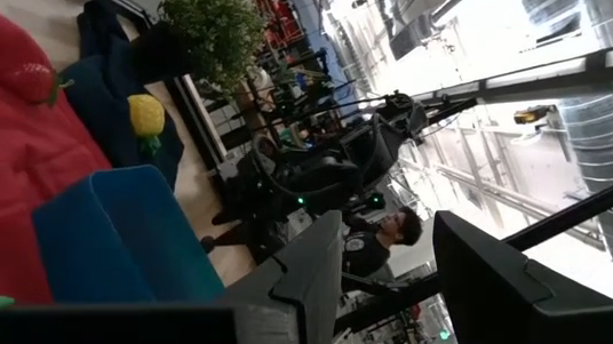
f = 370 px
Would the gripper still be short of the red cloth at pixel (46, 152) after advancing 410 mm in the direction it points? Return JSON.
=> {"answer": false}
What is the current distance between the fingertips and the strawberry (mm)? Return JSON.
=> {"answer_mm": 380}
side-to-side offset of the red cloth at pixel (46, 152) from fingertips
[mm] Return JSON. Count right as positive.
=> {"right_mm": -285}
